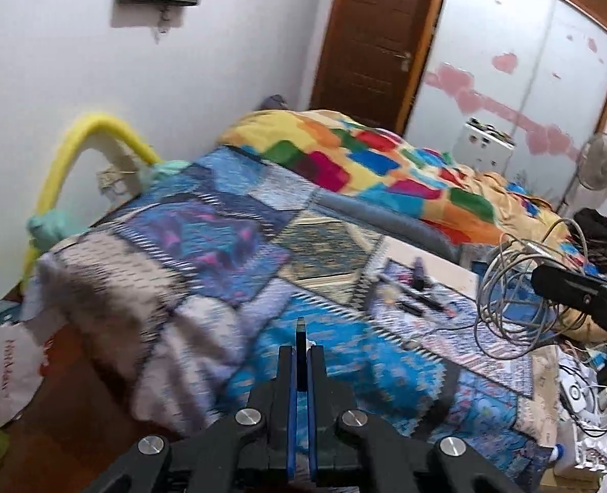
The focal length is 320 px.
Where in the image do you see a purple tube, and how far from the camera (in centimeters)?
(421, 271), 55.8 centimeters

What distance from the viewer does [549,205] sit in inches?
48.03

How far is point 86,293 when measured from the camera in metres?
0.366

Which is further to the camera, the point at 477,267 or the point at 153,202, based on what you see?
the point at 477,267

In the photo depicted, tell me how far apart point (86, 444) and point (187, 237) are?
62.7 cm

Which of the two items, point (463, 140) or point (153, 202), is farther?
point (463, 140)

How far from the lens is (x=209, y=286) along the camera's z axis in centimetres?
42.2

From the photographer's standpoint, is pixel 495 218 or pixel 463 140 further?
pixel 463 140

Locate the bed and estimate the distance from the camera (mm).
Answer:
[211,253], 450 mm

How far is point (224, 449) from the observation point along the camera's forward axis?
6.1 cm

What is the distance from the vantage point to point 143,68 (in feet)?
3.363

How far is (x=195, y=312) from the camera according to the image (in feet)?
1.213

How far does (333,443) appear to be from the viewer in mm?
70

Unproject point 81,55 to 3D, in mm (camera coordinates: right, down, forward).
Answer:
(-742, -674, 713)

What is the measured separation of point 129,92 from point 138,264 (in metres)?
1.022

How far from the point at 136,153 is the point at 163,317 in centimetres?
104.7

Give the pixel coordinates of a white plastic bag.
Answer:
(8, 357)

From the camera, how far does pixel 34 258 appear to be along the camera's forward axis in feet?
2.503

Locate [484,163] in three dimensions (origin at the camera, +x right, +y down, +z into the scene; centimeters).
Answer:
(114.7, -55.4, 172.2)

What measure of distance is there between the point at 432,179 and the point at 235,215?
733 mm
